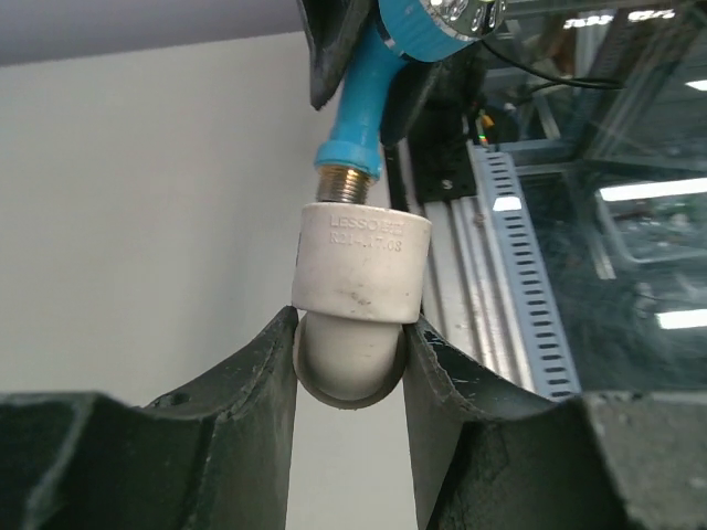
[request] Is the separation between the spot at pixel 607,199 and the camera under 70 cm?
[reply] yes
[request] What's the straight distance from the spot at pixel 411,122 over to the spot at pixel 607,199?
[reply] 39.7 cm
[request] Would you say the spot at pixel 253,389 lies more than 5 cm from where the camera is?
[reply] yes
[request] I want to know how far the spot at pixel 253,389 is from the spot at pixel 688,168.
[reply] 58.7 cm
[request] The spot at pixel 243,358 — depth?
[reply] 10.0 cm
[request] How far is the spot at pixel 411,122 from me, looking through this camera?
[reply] 17.5 cm
